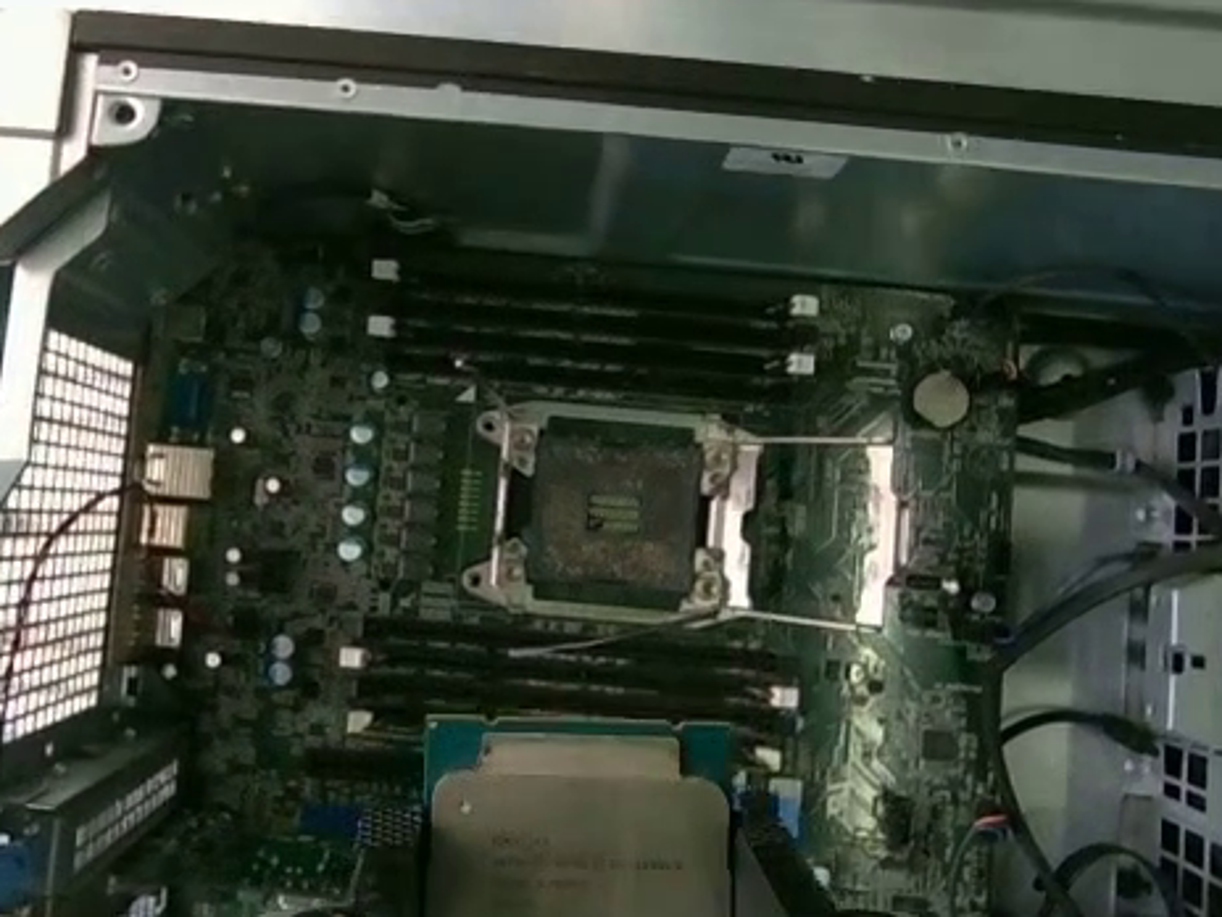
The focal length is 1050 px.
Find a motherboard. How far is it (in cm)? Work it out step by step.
Location: (522, 486)
Edge pixels: (143, 591), (1004, 591)
Size in pixels = 1004 - 143 = 861 px
Real size ≈ 30.3 cm
Depth = focal length · real size / size in pixels = 1050 · 30.3 / 861 = 37.0 cm
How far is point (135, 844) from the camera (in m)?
0.318
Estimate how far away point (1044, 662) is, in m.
0.383
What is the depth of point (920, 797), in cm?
36.7
